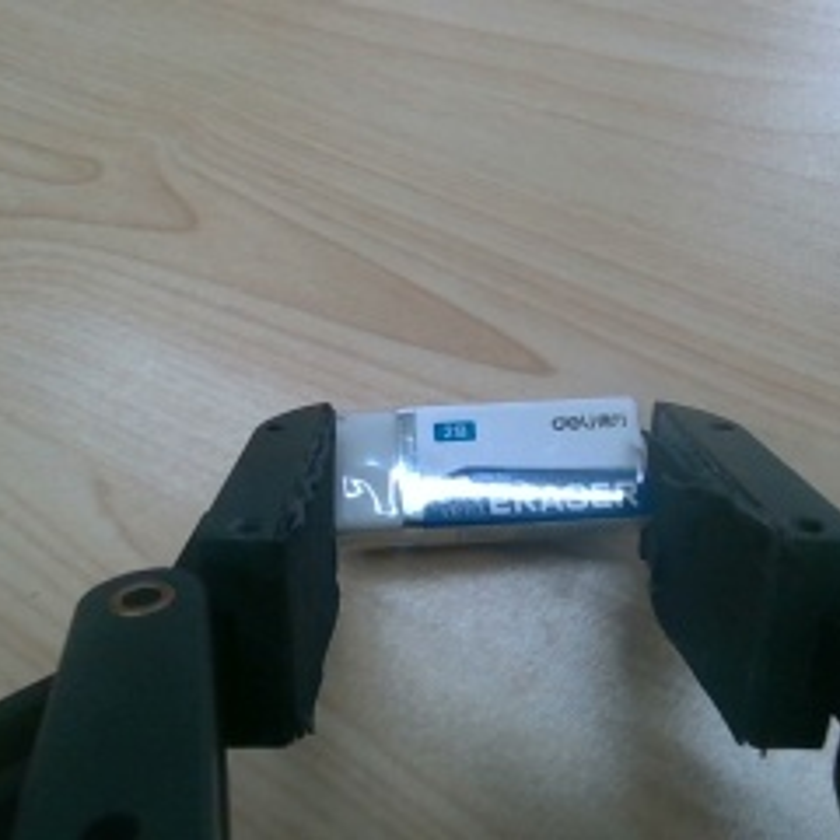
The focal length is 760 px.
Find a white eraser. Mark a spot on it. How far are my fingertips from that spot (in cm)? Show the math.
Where the fingertips would meet: at (485, 463), depth ~ 11.2 cm
White eraser: at (491, 474), depth ~ 9.0 cm
Forward = object depth - fingertip depth = 9.0 - 11.2 = -2.2 cm
Right of the fingertips ~ -0.1 cm
Down from the fingertips ~ 0.0 cm
Straight-line distance = sqrt(forward**2 + right**2 + down**2) = sqrt((-2.2)**2 + (-0.1)**2 + 0.0**2) = 2.2 cm
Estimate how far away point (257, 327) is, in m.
0.132
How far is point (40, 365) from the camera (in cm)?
13.1
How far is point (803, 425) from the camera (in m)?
0.119
